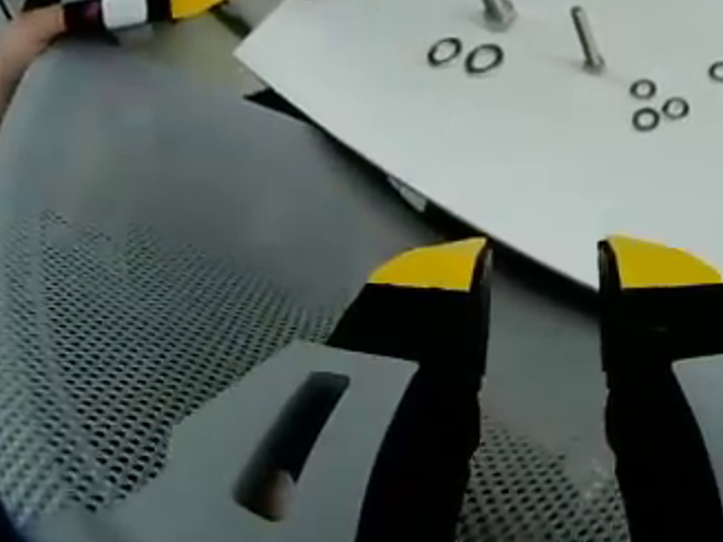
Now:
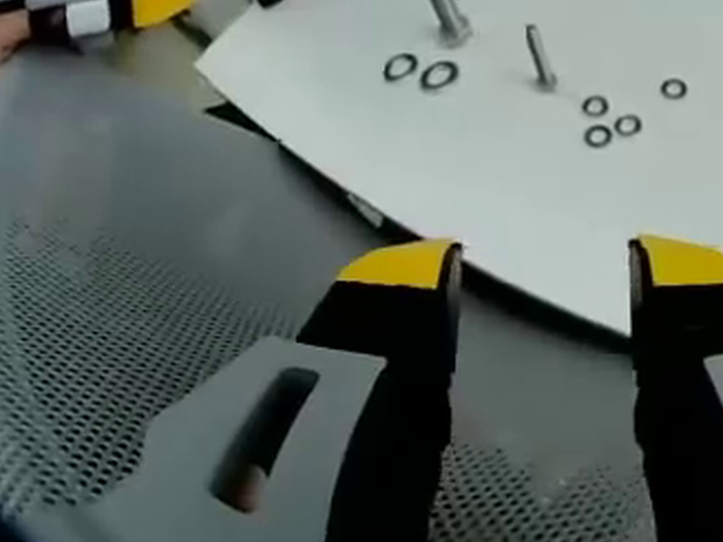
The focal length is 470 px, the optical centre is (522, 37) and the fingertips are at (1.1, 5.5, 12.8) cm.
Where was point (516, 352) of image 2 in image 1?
[556, 340]
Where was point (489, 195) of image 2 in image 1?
[536, 179]
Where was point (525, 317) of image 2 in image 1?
[567, 302]
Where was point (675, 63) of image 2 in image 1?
[718, 45]
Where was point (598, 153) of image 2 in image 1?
[645, 137]
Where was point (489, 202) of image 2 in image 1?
[536, 186]
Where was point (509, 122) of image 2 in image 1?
[555, 105]
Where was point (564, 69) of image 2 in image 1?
[611, 52]
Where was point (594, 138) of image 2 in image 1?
[642, 121]
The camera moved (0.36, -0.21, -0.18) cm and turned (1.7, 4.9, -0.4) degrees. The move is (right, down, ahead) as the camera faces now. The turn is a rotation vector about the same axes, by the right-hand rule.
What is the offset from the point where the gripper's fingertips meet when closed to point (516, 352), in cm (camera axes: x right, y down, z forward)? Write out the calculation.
Same point in image 1: (556, 340)
Lens distortion: too large to triangulate
Depth by eye ≈ 22.7 cm
Right of the camera ≈ -0.4 cm
Down from the camera ≈ 18.2 cm
Offset = (right, down, depth) - fingertips = (-0.4, 18.2, 22.7) - (1.1, 5.5, 12.8) = (-1.5, 12.7, 9.9) cm
Between the fingers? no
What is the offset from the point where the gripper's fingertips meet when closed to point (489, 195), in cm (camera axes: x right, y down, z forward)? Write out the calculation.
Same point in image 1: (536, 179)
Lens distortion: small
Corrected for the turn = (536, 179) rotated by (-1.7, -4.9, 0.4) degrees = (495, 195)
Disparity in x = 495 - 489 = 6 px, too small to triangulate
Depth by eye ≈ 30.8 cm
Right of the camera ≈ -2.2 cm
Down from the camera ≈ 10.8 cm
Offset = (right, down, depth) - fingertips = (-2.2, 10.8, 30.8) - (1.1, 5.5, 12.8) = (-3.3, 5.3, 18.0) cm
Between the fingers? no
